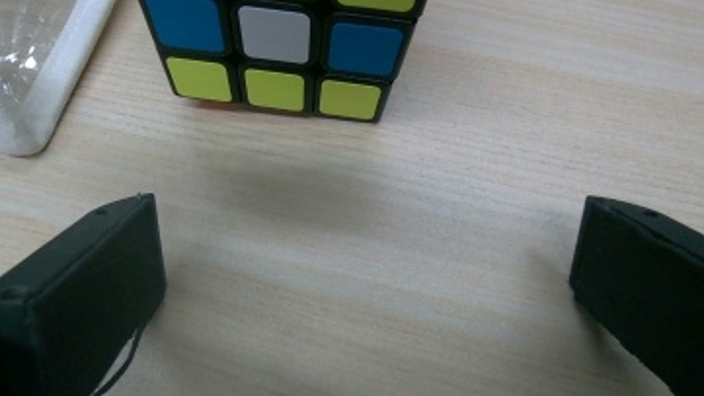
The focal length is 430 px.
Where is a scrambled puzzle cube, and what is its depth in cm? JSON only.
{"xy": [281, 22], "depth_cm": 8.6}
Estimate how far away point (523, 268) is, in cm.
9.9
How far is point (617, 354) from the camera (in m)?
0.090
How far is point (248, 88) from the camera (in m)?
0.106
